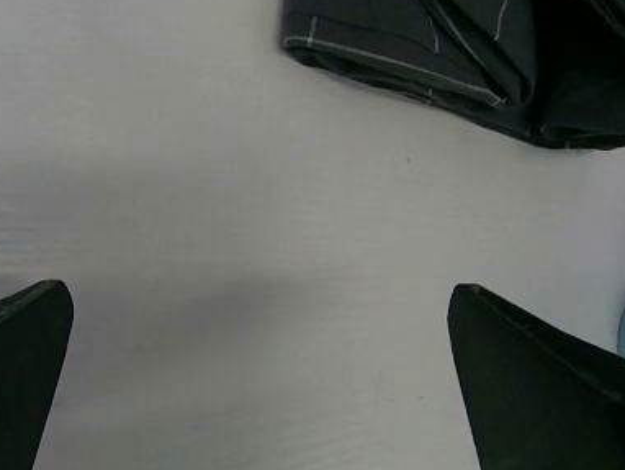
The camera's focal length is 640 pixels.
Find the depth of the surface at (571, 392). In inches, please. Just the number.
3.6

How far away does the surface at (270, 262) sit from the point where this was shot in inches? Just the number.
8.6

how far is the surface at (246, 333) from the surface at (220, 158) in real life
In inches, please. Just the number.
2.3

What's the range from the camera to the surface at (609, 220) in inches? Just the number.
13.3

